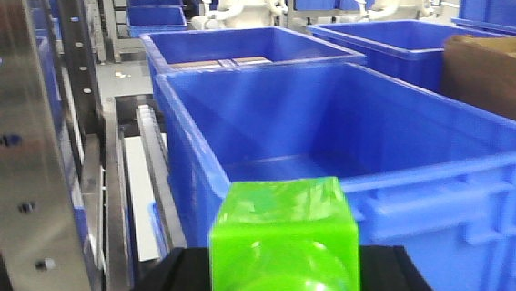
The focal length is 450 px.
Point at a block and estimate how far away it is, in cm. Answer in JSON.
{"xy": [283, 224], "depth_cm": 9.8}
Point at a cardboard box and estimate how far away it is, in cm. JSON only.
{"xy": [510, 87], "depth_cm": 65.7}
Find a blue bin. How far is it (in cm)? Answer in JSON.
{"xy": [455, 191], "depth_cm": 35.3}
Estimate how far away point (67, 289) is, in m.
0.33
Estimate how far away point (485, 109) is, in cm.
72.0
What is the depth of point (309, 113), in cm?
75.0
